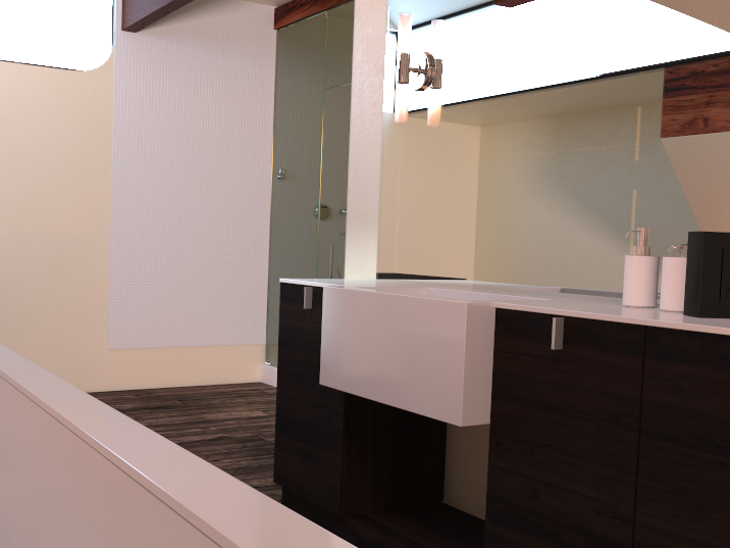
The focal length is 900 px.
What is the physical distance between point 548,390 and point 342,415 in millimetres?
828

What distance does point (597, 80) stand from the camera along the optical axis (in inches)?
86.7

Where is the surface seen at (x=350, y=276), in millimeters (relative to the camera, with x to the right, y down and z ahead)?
(-52, 8, 3193)

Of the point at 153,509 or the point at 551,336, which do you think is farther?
the point at 551,336

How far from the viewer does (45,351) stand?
17.7 ft

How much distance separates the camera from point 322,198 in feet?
18.0

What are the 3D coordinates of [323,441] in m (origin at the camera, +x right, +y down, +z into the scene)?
(-0.12, 0.48, 2.59)

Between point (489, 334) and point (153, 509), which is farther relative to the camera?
point (489, 334)

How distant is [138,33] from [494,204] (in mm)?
3780

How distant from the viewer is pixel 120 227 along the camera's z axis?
220 inches

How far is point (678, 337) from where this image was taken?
1538mm

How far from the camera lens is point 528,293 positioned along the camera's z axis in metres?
2.39

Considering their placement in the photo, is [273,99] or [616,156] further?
[273,99]

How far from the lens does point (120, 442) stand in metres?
1.37

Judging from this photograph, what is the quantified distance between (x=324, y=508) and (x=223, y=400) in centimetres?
291

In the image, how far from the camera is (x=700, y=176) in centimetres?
193

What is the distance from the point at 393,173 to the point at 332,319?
74 cm

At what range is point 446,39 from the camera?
2732mm

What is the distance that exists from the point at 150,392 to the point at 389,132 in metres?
3.22

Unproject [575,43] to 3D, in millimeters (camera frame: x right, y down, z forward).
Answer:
(530, -580, 2272)

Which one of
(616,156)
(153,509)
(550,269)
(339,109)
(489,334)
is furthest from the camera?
(339,109)

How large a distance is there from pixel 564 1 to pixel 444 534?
4.67 ft

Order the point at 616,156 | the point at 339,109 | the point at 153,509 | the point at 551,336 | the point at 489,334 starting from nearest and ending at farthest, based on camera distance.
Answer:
1. the point at 153,509
2. the point at 551,336
3. the point at 489,334
4. the point at 616,156
5. the point at 339,109
